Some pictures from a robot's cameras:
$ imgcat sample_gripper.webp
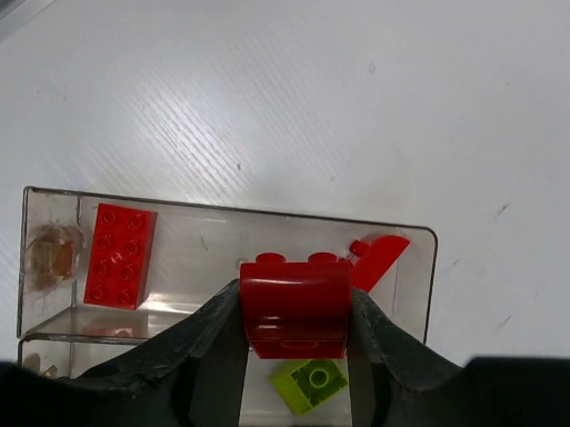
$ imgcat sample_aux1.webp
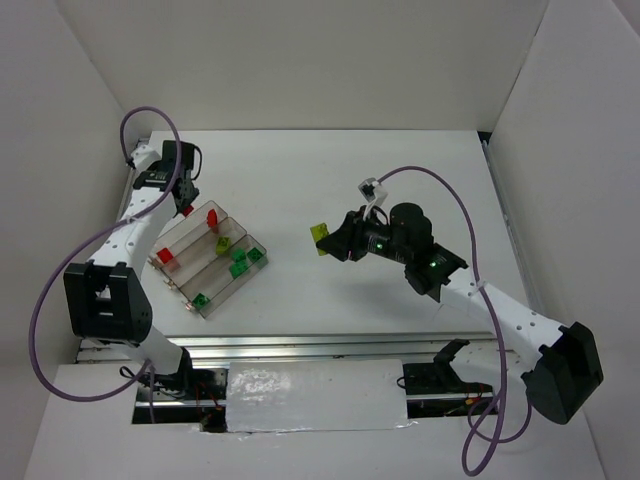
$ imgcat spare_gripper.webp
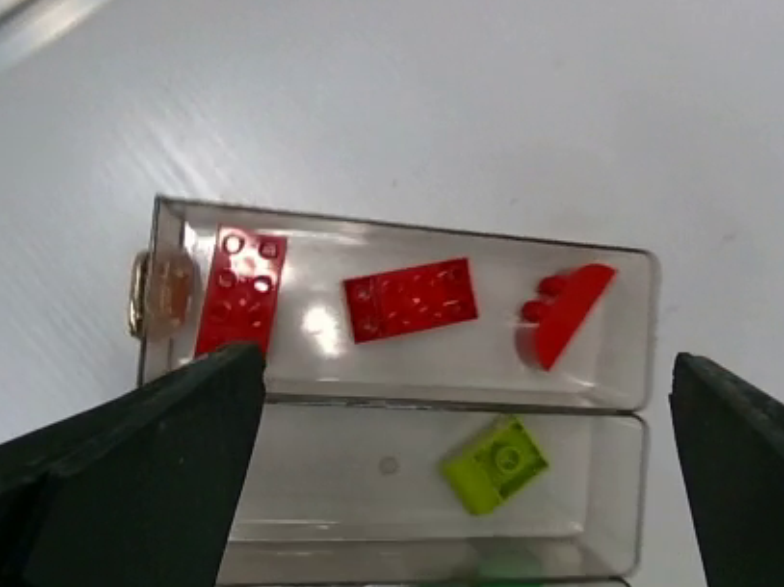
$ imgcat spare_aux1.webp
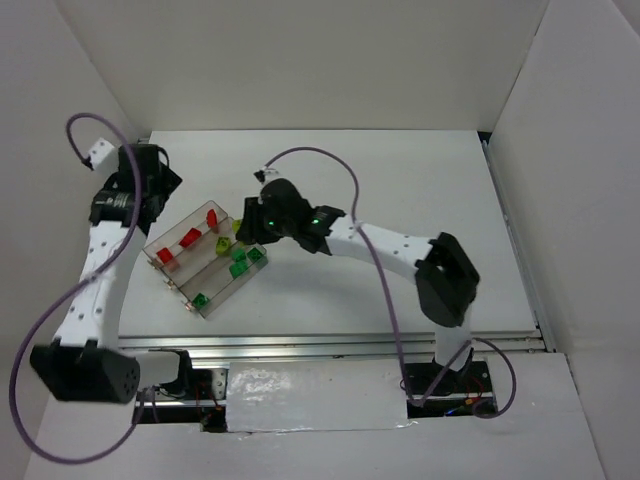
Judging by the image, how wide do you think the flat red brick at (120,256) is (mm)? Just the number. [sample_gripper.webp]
35

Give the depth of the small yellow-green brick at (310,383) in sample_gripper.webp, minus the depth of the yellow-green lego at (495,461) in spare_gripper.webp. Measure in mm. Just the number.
-84

